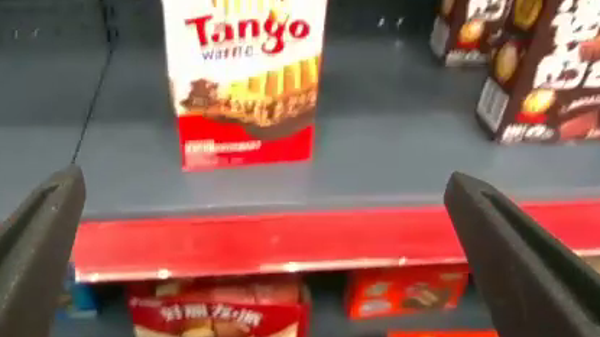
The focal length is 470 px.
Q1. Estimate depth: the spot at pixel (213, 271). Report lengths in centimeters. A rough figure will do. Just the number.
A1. 31

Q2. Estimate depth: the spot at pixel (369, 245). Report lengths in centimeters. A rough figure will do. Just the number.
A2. 33

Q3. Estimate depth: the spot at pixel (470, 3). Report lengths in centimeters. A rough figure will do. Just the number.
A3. 47

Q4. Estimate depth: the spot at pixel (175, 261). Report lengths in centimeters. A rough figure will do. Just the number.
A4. 30

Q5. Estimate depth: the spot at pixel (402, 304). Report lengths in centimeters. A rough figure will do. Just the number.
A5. 70

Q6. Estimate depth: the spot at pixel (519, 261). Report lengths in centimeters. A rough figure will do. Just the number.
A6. 10

